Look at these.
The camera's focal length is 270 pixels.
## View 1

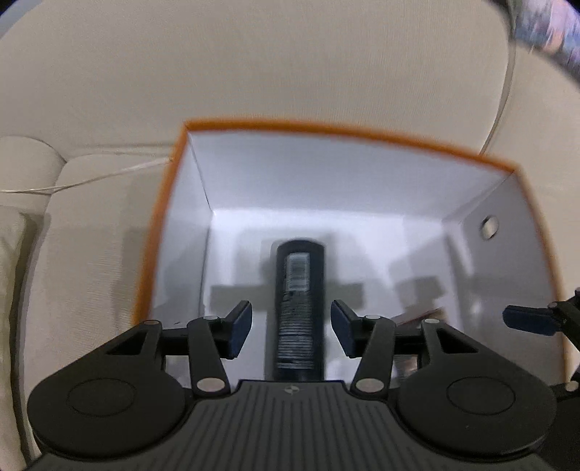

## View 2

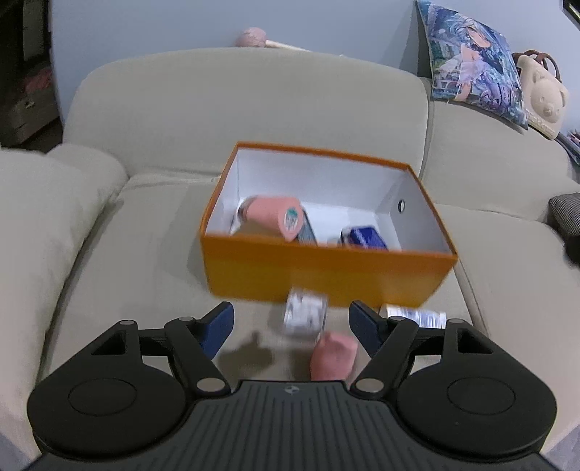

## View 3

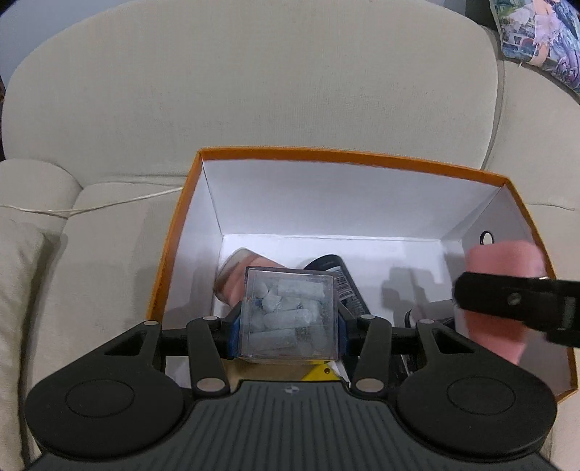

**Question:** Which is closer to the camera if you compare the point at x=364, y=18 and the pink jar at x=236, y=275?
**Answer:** The pink jar at x=236, y=275

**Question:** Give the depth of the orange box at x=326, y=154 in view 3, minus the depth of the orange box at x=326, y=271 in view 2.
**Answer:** -10 centimetres

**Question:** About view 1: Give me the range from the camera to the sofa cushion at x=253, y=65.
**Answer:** About 28 centimetres

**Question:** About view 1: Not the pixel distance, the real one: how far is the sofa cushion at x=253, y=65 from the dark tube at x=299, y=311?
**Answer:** About 29 centimetres

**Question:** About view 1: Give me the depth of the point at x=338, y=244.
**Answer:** About 25 centimetres

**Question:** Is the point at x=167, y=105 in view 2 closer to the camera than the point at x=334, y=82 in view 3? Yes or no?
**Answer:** No

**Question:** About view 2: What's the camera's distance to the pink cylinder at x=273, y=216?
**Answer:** About 37 centimetres

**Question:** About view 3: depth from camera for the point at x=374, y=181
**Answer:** About 21 centimetres

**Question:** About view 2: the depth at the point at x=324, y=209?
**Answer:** About 48 centimetres

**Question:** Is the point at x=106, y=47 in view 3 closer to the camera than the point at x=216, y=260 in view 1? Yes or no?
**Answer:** No

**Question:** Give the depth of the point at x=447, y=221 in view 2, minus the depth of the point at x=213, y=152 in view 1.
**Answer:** 35 centimetres

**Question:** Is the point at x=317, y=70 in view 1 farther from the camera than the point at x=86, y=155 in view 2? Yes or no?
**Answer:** No

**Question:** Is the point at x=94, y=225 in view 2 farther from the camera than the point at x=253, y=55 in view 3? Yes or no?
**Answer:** Yes

